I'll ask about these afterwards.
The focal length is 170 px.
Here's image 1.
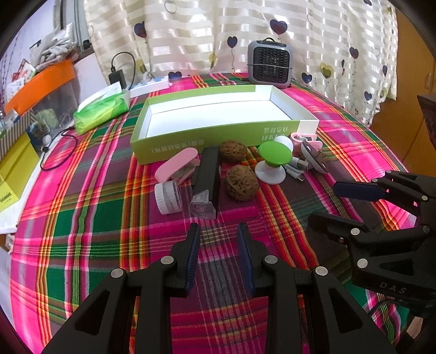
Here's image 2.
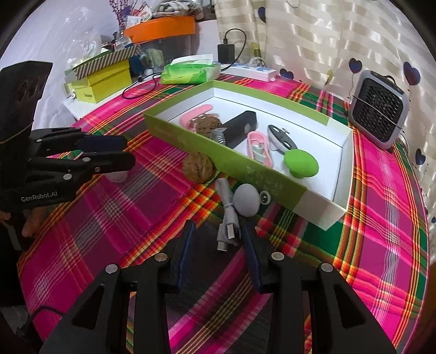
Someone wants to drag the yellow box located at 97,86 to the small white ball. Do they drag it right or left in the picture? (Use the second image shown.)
right
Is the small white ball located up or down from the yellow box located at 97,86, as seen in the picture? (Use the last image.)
down
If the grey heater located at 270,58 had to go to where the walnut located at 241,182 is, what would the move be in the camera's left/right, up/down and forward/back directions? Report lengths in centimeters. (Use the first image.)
left by 11.2, then down by 31.6, then back by 18.1
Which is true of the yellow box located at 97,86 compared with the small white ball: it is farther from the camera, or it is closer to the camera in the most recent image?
farther
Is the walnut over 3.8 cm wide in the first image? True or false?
false
